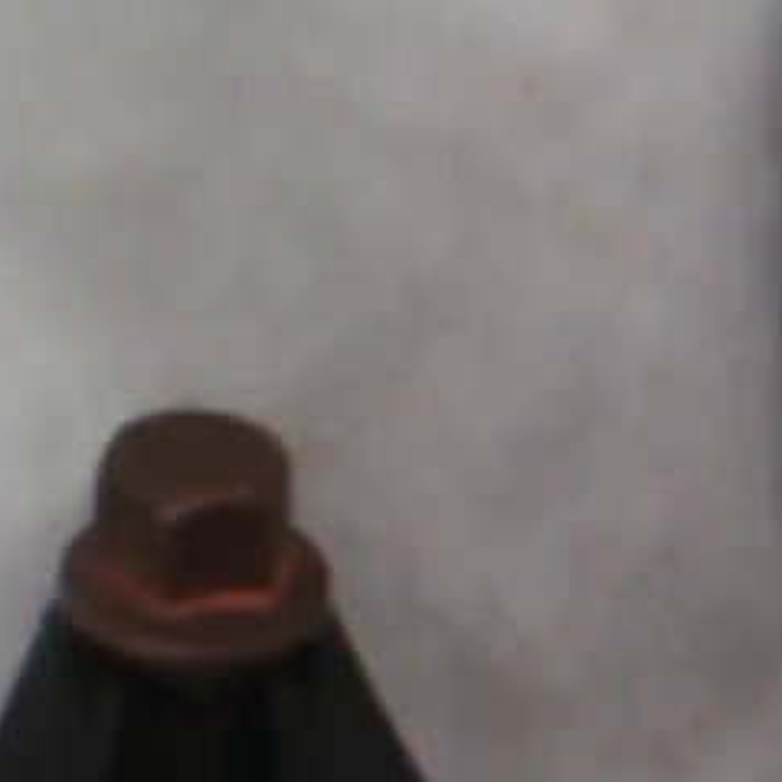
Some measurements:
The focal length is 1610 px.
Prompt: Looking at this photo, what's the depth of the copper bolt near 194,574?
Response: 100 millimeters

